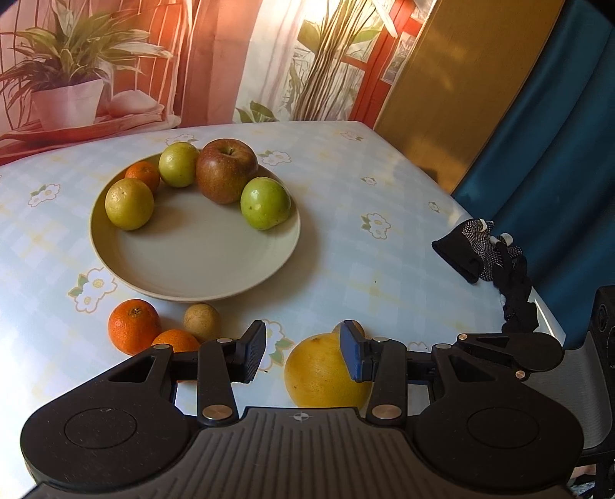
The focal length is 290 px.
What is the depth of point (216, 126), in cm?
40.7
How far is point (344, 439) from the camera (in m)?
0.052
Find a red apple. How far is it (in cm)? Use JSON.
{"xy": [227, 163], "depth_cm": 24.5}
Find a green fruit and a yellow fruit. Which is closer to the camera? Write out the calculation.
Green fruit: pixel (265, 201), depth ≈ 24.8 cm
Yellow fruit: pixel (201, 319), depth ≈ 18.3 cm
Compare the depths: 18.3 < 24.8
Closer to the camera: yellow fruit
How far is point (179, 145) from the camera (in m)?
0.257
